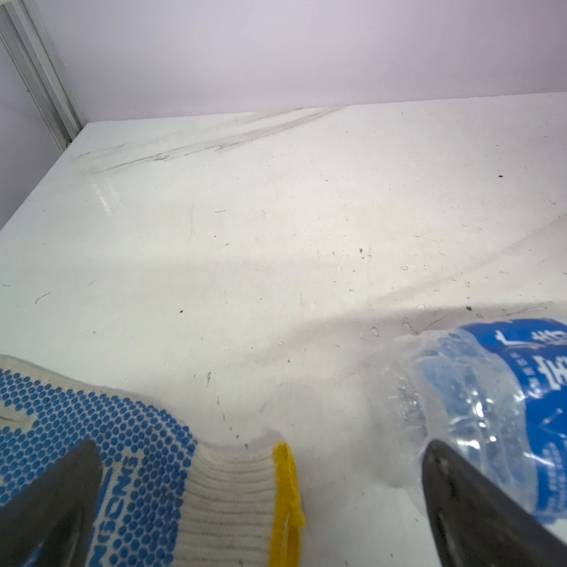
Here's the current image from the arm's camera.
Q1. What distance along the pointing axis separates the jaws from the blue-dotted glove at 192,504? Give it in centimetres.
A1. approximately 1.8 centimetres

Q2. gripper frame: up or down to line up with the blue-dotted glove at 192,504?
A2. down

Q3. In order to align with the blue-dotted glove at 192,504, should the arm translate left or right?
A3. left

